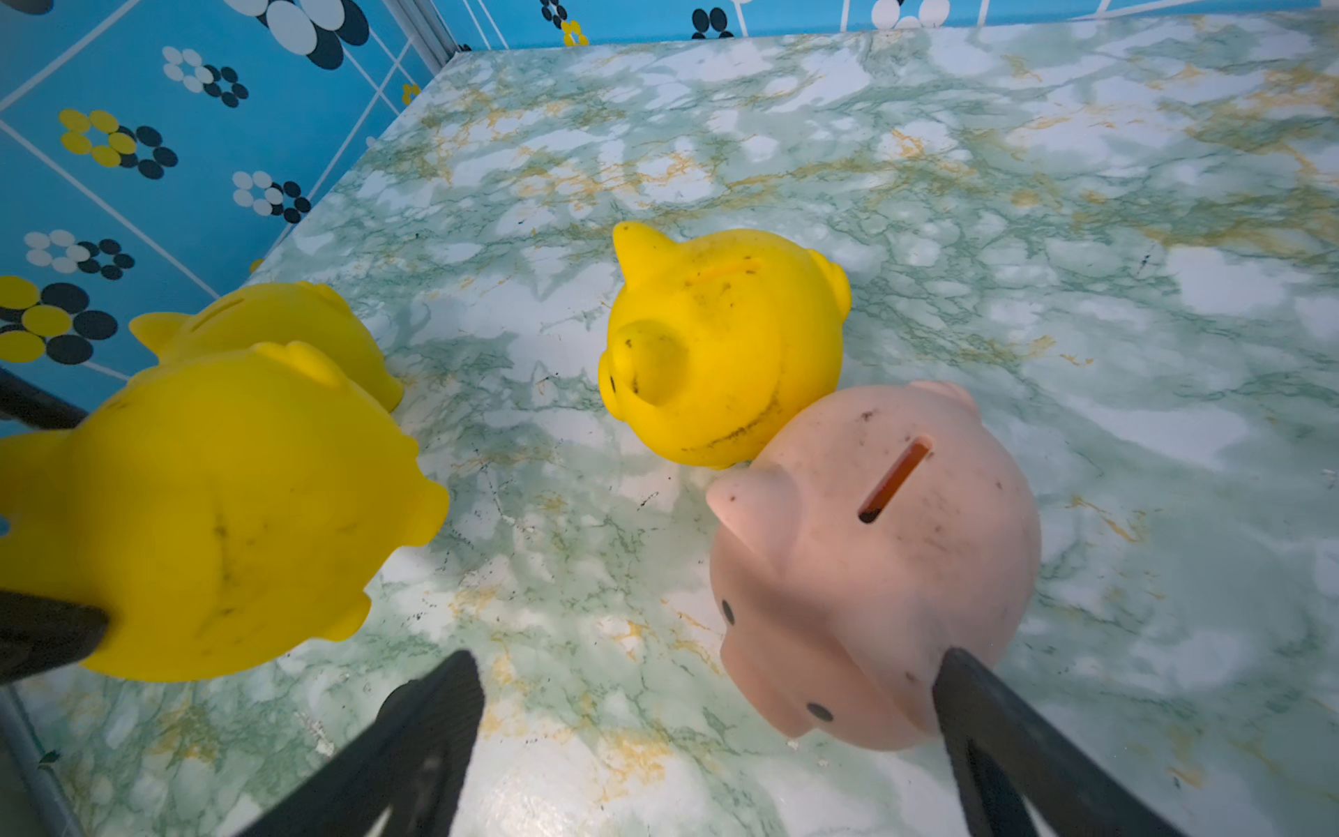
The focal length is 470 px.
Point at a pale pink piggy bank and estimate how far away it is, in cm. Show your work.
Pixel: (876, 550)
Endpoints: (711, 583), (1039, 554)
Span in the image = √((1039 - 711)² + (583 - 554)²) = 329 px
Real span ≈ 9.7 cm
Depth = focal length × real span / span in the image = 470 × 9.7 / 329 = 13.9 cm
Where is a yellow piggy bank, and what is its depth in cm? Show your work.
Pixel: (732, 306)
Endpoints: (608, 334), (841, 361)
Span in the image = √((841 - 608)² + (361 - 334)²) = 235 px
Real span ≈ 9.9 cm
Depth = focal length × real span / span in the image = 470 × 9.9 / 235 = 19.8 cm
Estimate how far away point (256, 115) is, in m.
0.528
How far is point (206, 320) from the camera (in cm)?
27.9
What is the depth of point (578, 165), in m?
0.431
